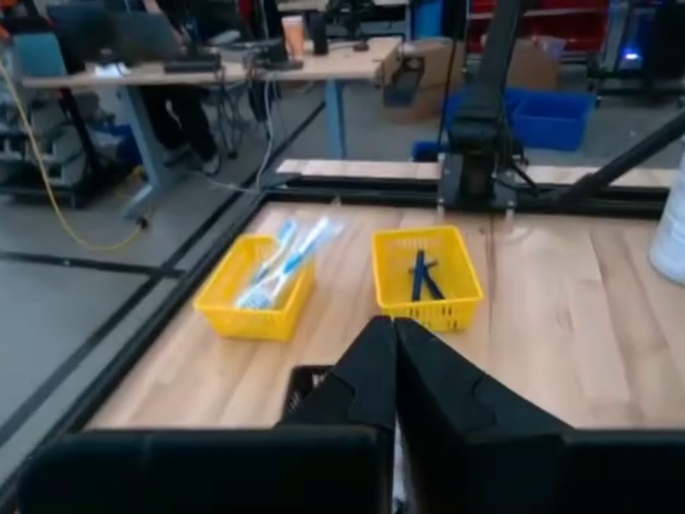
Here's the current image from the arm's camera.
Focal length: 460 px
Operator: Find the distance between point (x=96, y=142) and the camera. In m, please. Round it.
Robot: 3.0 m
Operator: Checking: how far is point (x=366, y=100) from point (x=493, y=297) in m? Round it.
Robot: 3.6 m
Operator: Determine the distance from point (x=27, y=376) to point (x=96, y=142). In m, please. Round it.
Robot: 1.8 m
